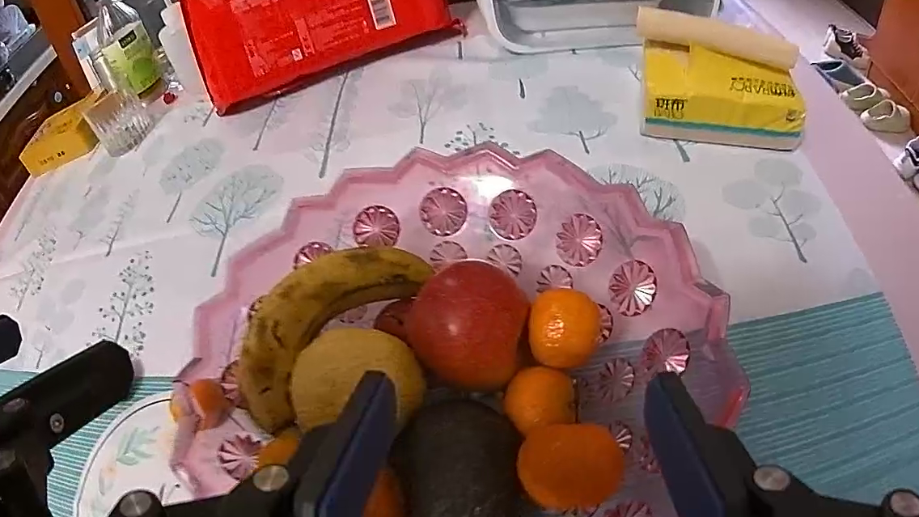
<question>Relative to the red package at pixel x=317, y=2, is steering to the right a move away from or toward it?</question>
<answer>away from</answer>
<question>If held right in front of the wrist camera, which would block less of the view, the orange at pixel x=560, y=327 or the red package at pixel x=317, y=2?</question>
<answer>the orange</answer>
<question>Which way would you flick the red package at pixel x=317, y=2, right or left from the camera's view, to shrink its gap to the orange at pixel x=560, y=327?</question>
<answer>right</answer>
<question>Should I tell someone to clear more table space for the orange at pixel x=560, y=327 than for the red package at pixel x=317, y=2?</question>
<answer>no</answer>
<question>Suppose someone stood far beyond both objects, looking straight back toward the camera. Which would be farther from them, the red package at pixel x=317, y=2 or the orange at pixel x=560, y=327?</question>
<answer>the orange</answer>
